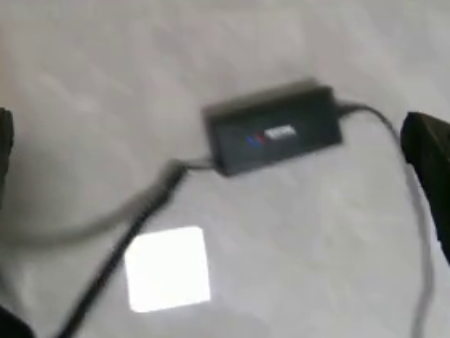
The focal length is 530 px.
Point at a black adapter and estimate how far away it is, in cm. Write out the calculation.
Pixel: (273, 125)
Endpoints: (210, 144), (336, 109)
Apparent span = √((336 - 210)² + (144 - 109)²) = 131 px
Real span ≈ 21.5 cm
Distance = focal length × real span / apparent span = 530 × 21.5 / 131 = 87.0 cm
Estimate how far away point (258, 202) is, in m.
0.885
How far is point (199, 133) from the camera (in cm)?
86.5
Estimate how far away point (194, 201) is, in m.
0.865
